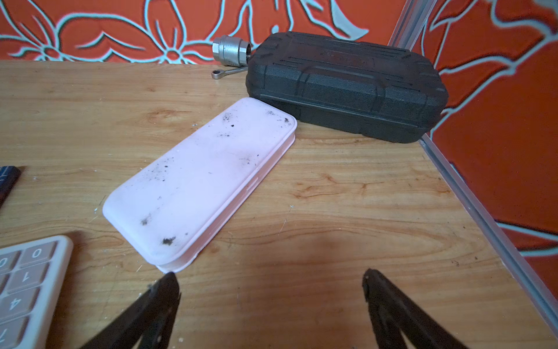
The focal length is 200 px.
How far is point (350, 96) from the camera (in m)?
0.23
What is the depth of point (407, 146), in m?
0.27
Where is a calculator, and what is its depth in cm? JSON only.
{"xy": [43, 257], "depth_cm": 14.7}
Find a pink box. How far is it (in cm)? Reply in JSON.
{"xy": [173, 205], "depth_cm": 16.4}
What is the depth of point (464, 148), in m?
0.27
